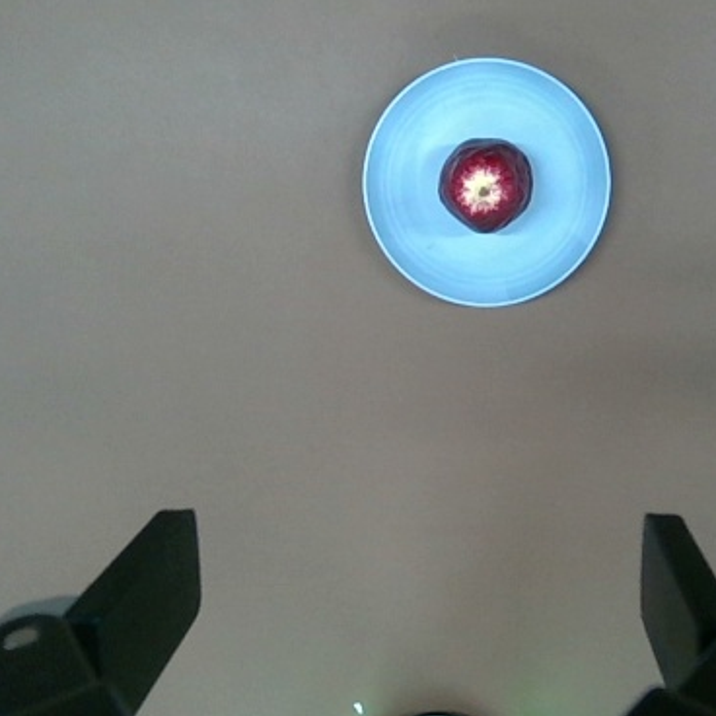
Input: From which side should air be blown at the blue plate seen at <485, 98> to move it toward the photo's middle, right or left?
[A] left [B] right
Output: B
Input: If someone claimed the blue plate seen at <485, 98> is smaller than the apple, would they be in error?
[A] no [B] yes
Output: B
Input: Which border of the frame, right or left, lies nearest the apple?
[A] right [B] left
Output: A
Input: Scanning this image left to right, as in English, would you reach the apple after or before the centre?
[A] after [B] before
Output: A
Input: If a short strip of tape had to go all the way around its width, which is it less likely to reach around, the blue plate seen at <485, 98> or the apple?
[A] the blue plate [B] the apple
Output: A
